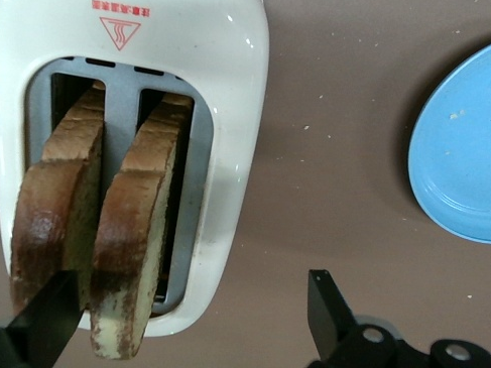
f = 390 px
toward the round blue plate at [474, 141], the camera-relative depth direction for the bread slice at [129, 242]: farther
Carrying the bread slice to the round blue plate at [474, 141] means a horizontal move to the right in the frame.
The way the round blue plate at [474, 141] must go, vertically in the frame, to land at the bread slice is down.
